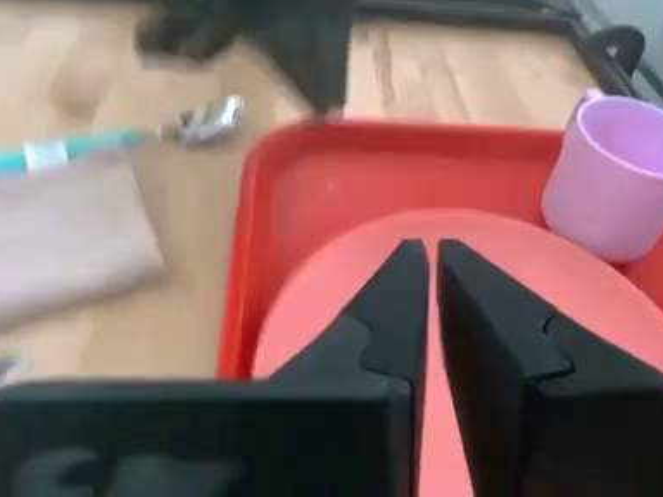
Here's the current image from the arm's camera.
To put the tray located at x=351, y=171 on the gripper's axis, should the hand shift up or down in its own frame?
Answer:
down
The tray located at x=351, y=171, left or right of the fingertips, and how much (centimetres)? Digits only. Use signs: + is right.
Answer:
-3.3
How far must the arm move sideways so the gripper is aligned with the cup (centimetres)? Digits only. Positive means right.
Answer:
14.8
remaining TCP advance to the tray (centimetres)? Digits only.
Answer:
31.4
